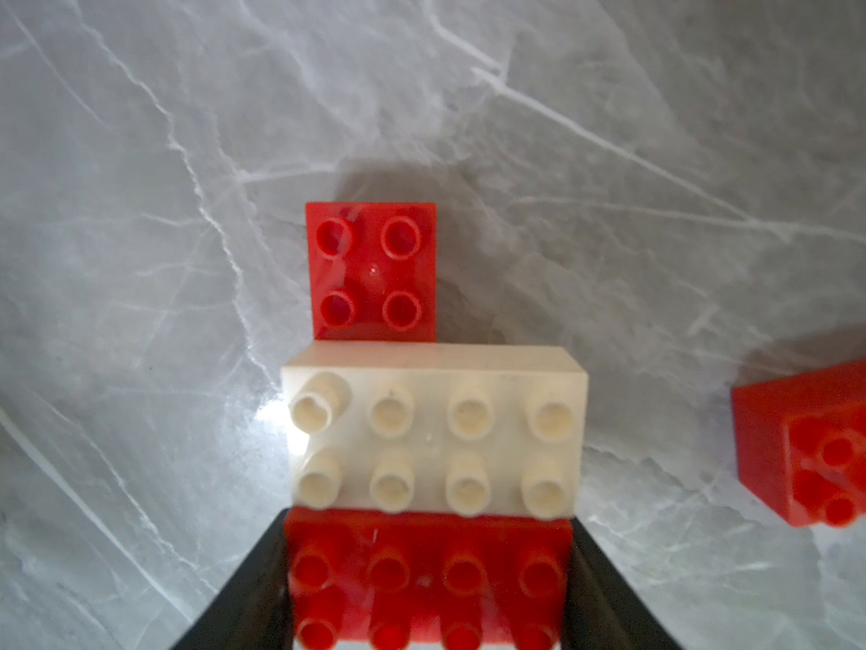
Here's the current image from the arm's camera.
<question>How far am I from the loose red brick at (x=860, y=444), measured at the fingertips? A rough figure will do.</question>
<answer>11 cm.</answer>
